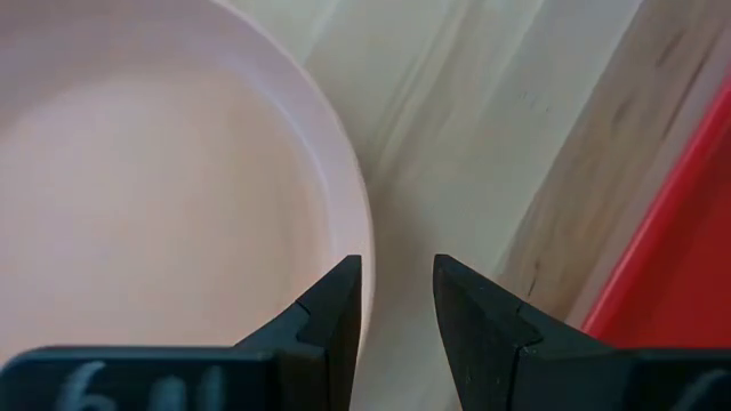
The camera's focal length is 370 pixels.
**Question:** 30 centimetres — is the spot at pixel (x=186, y=47) closer than that to the camera?
**Answer:** Yes.

**Question:** 13 centimetres — is the spot at pixel (x=390, y=301) closer than that to the camera?
**Answer:** No.

**Question:** 34 centimetres — is the spot at pixel (x=497, y=46) closer than that to the camera?
**Answer:** Yes.

**Question:** 8 centimetres — is the spot at pixel (x=392, y=311) closer than that to the camera?
**Answer:** No.

